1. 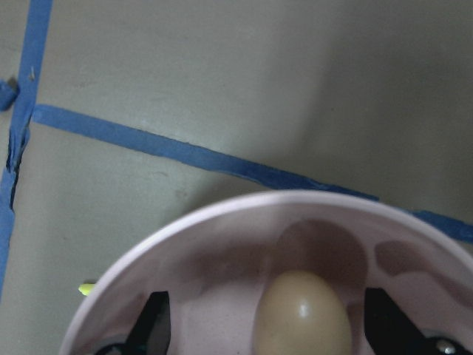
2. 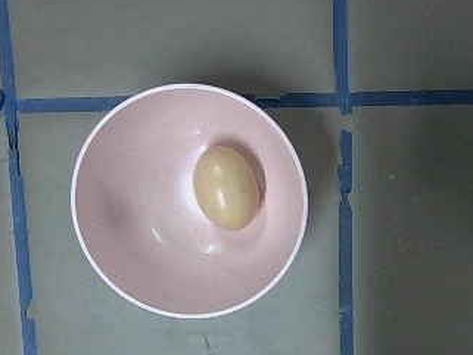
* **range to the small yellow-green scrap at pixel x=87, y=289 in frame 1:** 0.175m
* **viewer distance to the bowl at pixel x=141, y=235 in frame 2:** 0.493m
